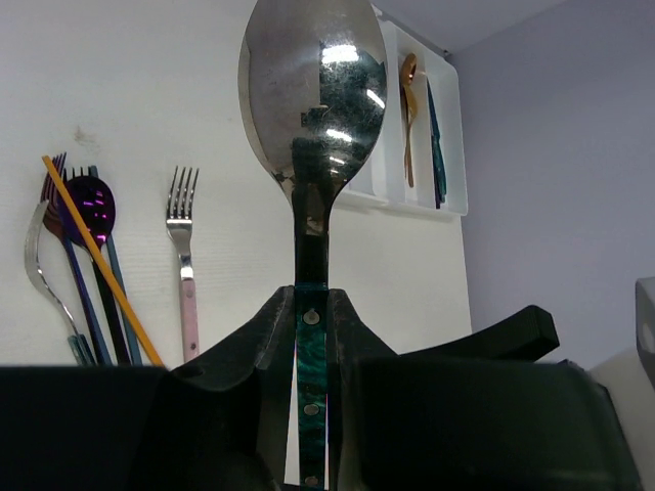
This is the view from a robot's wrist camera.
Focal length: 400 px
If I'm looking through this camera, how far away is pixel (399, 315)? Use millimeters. 575 mm
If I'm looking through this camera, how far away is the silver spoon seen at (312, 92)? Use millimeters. 118 mm
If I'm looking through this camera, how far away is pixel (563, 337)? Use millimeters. 662 mm
